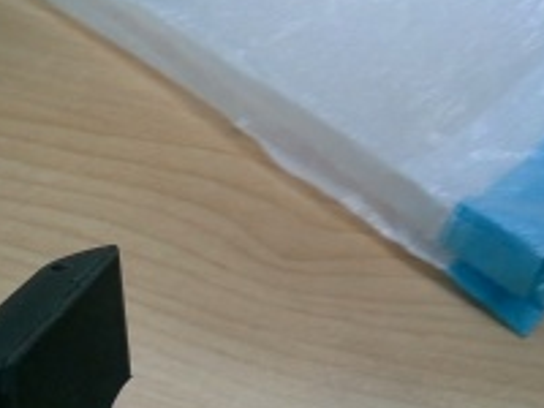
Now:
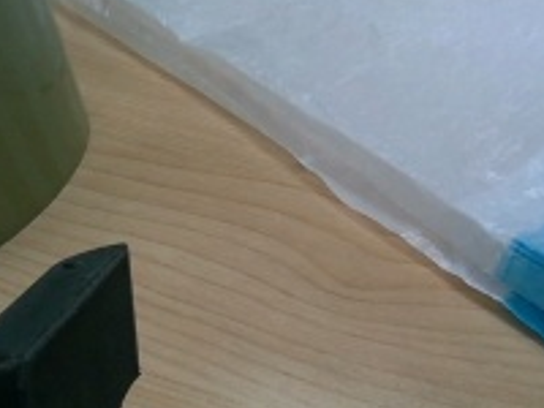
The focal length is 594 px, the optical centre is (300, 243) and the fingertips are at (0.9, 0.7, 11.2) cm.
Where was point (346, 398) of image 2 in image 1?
[284, 376]
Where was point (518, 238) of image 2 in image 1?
[462, 202]
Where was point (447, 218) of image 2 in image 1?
[389, 183]
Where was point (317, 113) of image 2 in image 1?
[252, 71]
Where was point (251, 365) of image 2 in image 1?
[182, 345]
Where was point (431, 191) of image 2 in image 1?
[372, 154]
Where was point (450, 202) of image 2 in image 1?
[392, 165]
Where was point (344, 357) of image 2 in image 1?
[281, 333]
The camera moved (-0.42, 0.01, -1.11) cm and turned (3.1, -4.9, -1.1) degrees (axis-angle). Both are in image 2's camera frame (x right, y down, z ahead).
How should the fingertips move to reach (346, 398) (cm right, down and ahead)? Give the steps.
In image 1: (284, 376)
Lens distortion: small
Without the rotation = (284, 376) rotated by (-3.1, 4.9, 1.1) degrees = (332, 411)
Parallax in x = 332 - 346 = -14 px
Pixels from centre = 332 - 300 = 32 px
Depth = (focal length × move right - pixels from centre × move ahead) / parallax = (594 × (-0.42) - 32 × (-1.11)) / (-14) = (-249.48 - (-35.52)) / (-14) = -213.96 / (-14) = 15.3 cm
Right of the camera = (x - centre x) × depth / focal length = (346 - 300) × 15.3 / 594 = 1.2 cm
Down from the camera = (y - centre y) × depth / focal length = (398 - 243) × 15.3 / 594 = 4.0 cm
Offset = (right, down, depth) - fingertips = (1.2, 4.0, 15.3) - (0.9, 0.7, 11.2) = (0.3, 3.3, 4.1) cm
Between the fingers? no
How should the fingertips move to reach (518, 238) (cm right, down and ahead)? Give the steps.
In image 1: (462, 202)
Lens distortion: small
Without the rotation = (462, 202) rotated by (-3.1, 4.9, 1.1) degrees = (518, 237)
Parallax in y = 237 - 238 = -1 px, too small to triangulate
Estimated depth ≈ 16.9 cm
Right of the camera = (x - centre x) × depth / focal length = (518 - 300) × 16.9 / 594 = 6.2 cm
Down from the camera = (y - centre y) × depth / focal length = (238 - 243) × 16.9 / 594 = -0.1 cm
Offset = (right, down, depth) - fingertips = (6.2, -0.1, 16.9) - (0.9, 0.7, 11.2) = (5.3, -0.8, 5.7) cm
Between the fingers? no
